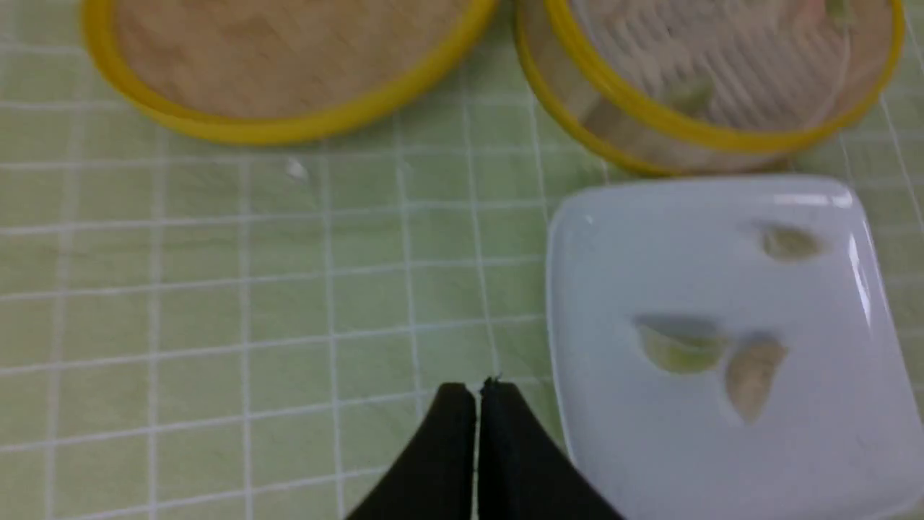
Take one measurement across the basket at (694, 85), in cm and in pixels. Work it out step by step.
Physical size ~ 22.7 cm
Edges: (532, 87), (884, 87)
Size in pixels = 884 - 532 = 352 px
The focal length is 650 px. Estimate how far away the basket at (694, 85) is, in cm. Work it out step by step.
Depth = focal length * physical size / size in pixels = 650 * 22.7 / 352 = 41.9 cm
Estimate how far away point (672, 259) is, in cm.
43.1
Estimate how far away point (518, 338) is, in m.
0.401
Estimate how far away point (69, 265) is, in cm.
36.3
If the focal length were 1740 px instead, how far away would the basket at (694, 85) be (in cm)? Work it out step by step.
Depth = focal length * physical size / size in pixels = 1740 * 22.7 / 352 = 112.2 cm
